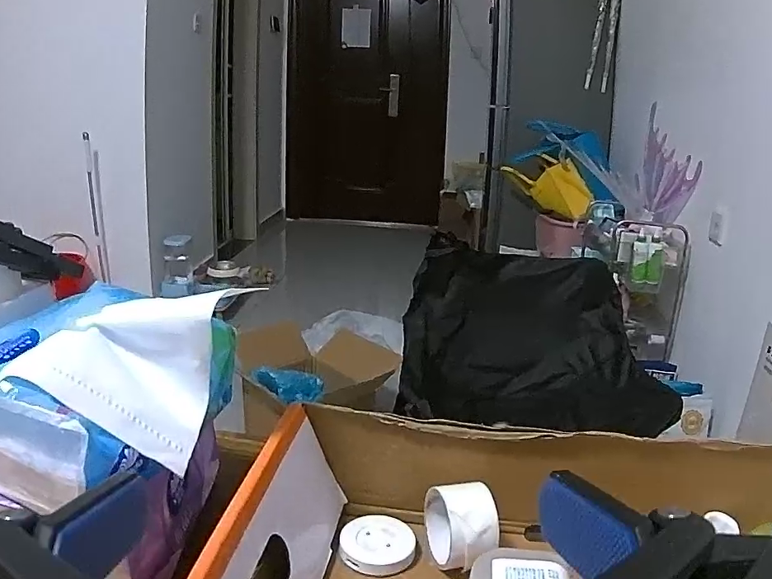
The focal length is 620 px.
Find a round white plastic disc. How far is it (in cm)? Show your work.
Location: (373, 543)
Endpoints: (339, 545), (416, 545)
Apparent size = 416 - 339 = 77 px
Physical size ~ 4.1 cm
Depth = focal length * physical size / apparent size = 620 * 4.1 / 77 = 33.0 cm
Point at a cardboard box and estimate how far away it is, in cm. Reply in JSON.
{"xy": [350, 364], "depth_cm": 177.0}
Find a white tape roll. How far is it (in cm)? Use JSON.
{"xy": [460, 514], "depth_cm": 29.0}
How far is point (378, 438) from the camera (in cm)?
33.2
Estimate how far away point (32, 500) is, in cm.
23.5
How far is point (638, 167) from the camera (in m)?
2.19
